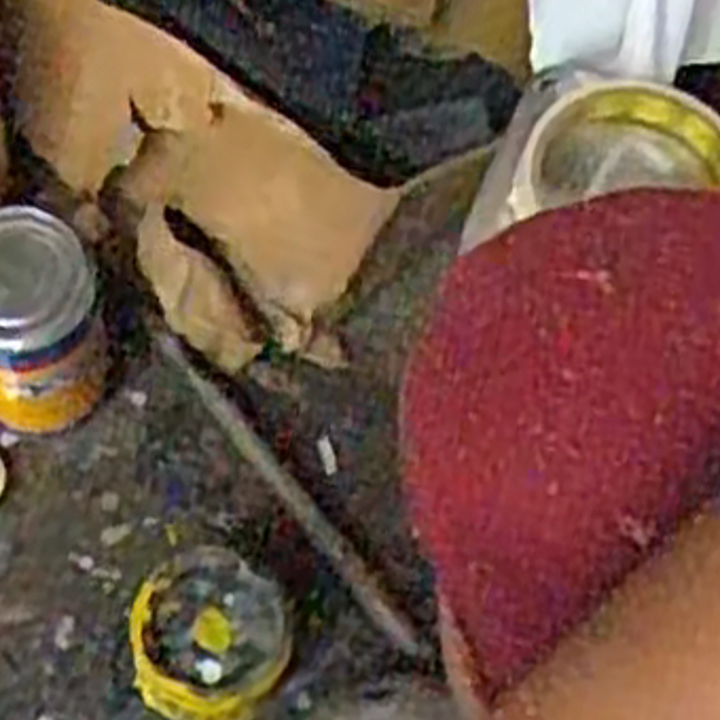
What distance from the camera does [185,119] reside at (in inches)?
27.72

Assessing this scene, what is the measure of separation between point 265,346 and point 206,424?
2.05 inches

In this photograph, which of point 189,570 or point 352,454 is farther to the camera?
point 352,454

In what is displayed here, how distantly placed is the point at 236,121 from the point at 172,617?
0.233 meters

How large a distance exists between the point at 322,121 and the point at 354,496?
0.193 m

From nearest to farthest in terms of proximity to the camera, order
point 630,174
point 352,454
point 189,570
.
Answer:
1. point 630,174
2. point 189,570
3. point 352,454

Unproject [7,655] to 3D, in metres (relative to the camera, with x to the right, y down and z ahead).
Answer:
(-0.178, 0.149, 0.772)

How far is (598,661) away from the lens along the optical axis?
0.282m

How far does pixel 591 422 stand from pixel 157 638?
361 mm

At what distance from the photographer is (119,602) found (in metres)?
0.785

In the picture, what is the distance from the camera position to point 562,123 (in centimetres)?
60.7

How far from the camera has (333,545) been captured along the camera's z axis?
0.792 meters

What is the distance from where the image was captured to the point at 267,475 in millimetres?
804

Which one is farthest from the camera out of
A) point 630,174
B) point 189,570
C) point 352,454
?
point 352,454

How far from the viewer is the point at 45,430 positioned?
80.8cm

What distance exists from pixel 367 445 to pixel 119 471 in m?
0.132

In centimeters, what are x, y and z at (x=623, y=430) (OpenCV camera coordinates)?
(6.9, 1.8, 41.6)

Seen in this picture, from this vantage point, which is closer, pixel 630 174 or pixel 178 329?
pixel 630 174

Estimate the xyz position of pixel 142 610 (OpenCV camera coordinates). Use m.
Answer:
(-0.102, 0.118, 0.725)

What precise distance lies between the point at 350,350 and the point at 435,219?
0.130 metres

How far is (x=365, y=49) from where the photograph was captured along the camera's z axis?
2.374 feet

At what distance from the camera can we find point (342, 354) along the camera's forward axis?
2.712ft
